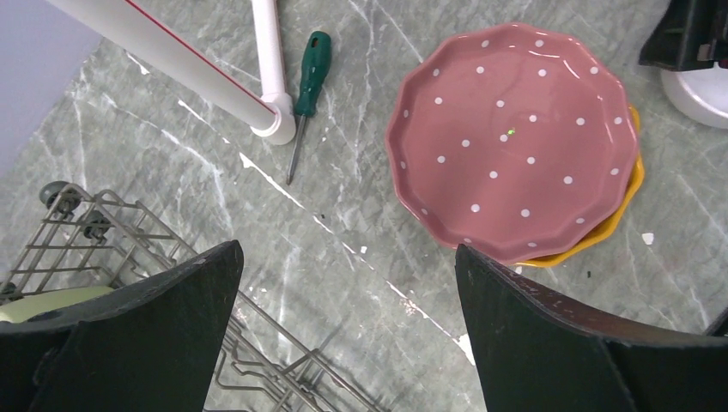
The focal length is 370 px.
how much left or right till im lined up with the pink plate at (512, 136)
Right 13.0 centimetres.
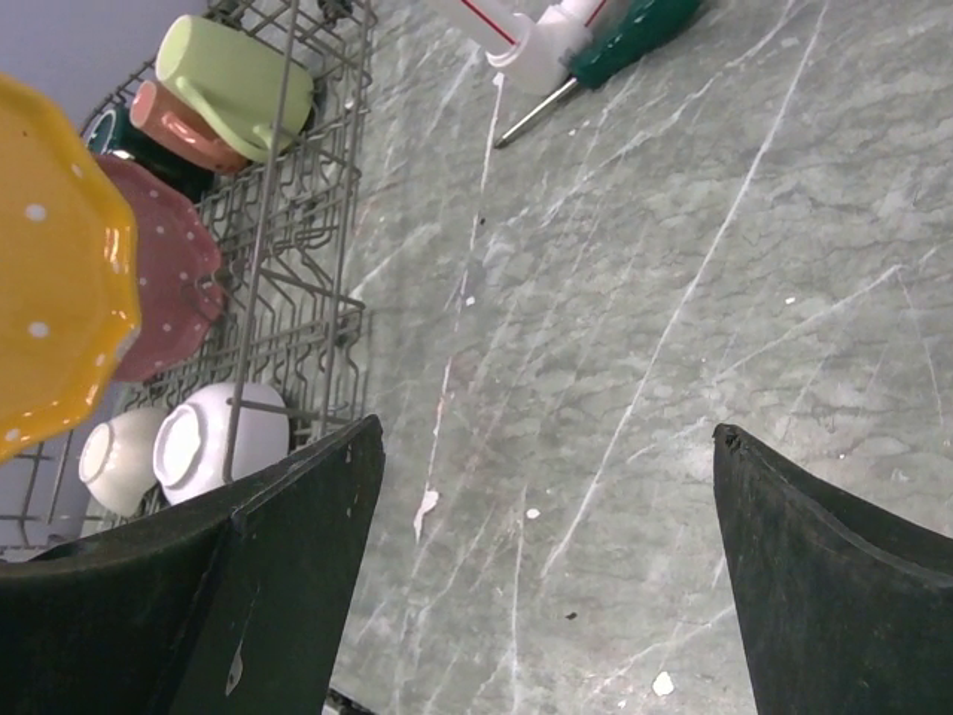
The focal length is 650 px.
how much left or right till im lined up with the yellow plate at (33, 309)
Left 23.6 centimetres.
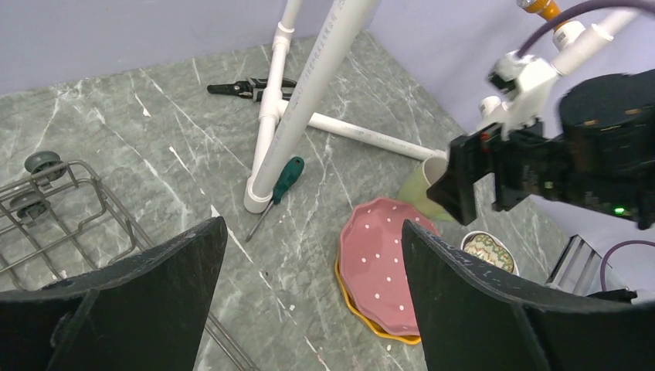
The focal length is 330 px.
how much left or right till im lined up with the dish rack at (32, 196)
Left 29.5 centimetres.
